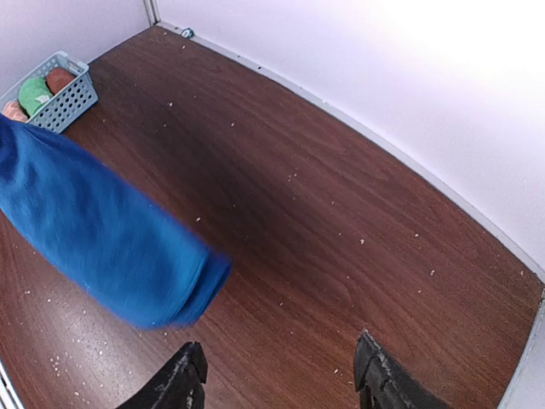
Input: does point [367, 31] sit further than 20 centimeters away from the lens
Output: yep
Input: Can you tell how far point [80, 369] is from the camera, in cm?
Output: 27.8 centimeters
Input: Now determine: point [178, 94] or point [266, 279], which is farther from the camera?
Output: point [178, 94]
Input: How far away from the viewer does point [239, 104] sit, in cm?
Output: 49.8 centimeters
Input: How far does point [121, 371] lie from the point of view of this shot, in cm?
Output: 28.4 centimeters
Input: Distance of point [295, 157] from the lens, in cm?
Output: 44.2 centimeters
